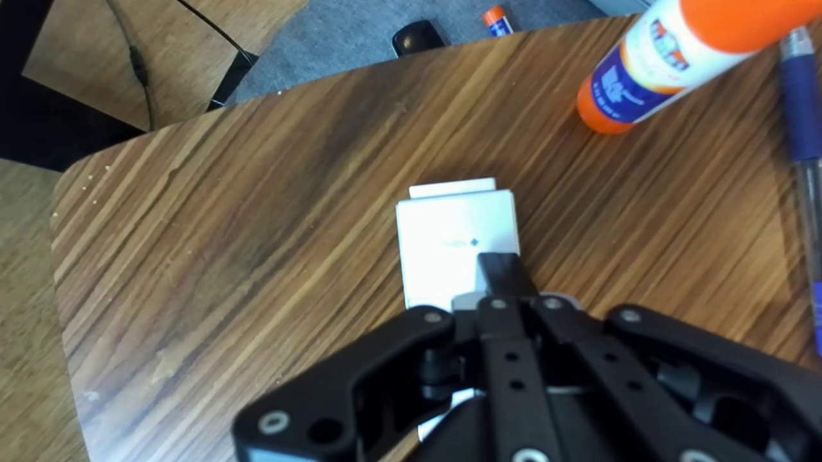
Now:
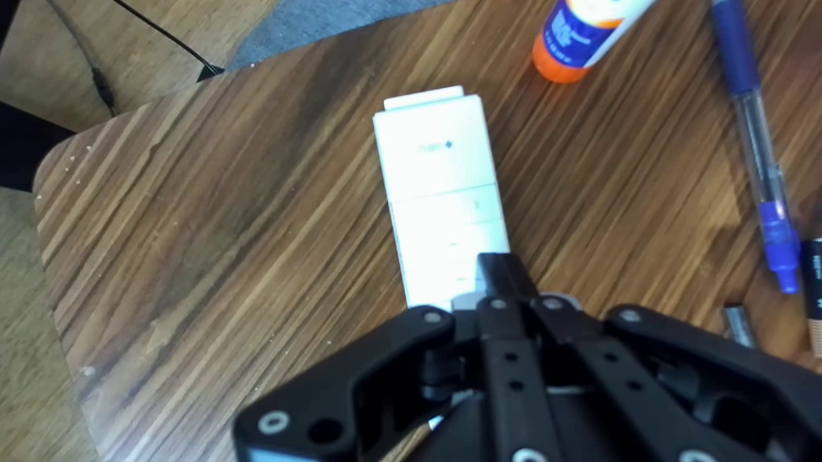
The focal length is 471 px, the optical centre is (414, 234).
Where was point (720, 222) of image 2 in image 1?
[767, 298]
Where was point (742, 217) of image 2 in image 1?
[792, 294]
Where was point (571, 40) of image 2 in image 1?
[623, 98]
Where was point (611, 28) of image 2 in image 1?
[668, 94]
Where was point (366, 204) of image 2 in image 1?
[386, 248]
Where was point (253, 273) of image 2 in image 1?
[264, 310]
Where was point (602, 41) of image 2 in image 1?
[657, 104]
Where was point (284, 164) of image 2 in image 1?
[304, 199]
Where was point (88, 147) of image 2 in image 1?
[107, 167]
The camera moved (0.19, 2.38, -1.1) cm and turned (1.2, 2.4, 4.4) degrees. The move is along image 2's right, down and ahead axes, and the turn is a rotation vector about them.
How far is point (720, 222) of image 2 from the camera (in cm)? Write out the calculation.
In image 1: (767, 298)
Lens distortion: small
Without the rotation = (767, 298) rotated by (-1.2, -2.4, -4.4) degrees = (742, 280)
Disparity in y = 280 - 222 = 58 px
Pixels from centre = 280 - 234 = 46 px
Depth = (focal length · move down - pixels from centre · move ahead) / disparity = (471 · 2.38 - 46 · (-1.1)) / 58 = (1120.98 - (-50.6)) / 58 = 1171.58 / 58 = 20.2 cm
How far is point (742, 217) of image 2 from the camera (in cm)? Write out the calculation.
In image 1: (792, 294)
Lens distortion: small
Without the rotation = (792, 294) rotated by (-1.2, -2.4, -4.4) degrees = (765, 274)
Disparity in y = 274 - 217 = 57 px
Pixels from centre = 274 - 234 = 40 px
Depth = (focal length · move down - pixels from centre · move ahead) / disparity = (471 · 2.38 - 40 · (-1.1)) / 57 = (1120.98 - (-44)) / 57 = 1164.98 / 57 = 20.4 cm
